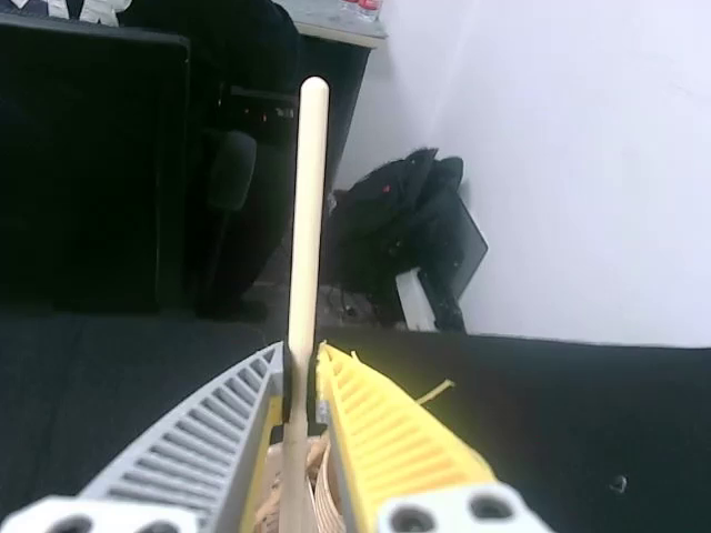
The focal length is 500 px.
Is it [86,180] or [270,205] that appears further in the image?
[270,205]

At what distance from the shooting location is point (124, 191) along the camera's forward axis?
23.81 inches

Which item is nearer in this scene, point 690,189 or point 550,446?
point 550,446

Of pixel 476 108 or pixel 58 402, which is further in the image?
pixel 476 108

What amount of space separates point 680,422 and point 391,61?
3.865 ft

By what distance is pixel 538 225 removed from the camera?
0.987 metres

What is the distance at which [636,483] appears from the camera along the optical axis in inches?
19.14

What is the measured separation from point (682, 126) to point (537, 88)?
0.336 m

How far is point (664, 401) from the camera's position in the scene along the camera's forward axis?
1.876 feet

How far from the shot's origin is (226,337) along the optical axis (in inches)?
18.86

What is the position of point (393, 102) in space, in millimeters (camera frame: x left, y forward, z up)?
(-116, 1479, 483)

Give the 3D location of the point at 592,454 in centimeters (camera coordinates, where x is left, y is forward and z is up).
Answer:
(-23.5, 49.7, -18.5)

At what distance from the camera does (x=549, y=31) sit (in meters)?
0.958

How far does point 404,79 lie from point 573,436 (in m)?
1.151

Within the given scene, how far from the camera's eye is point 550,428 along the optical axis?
0.507 metres

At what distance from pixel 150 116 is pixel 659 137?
0.702 metres

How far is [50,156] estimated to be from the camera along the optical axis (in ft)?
1.830

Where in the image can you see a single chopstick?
(304,222)
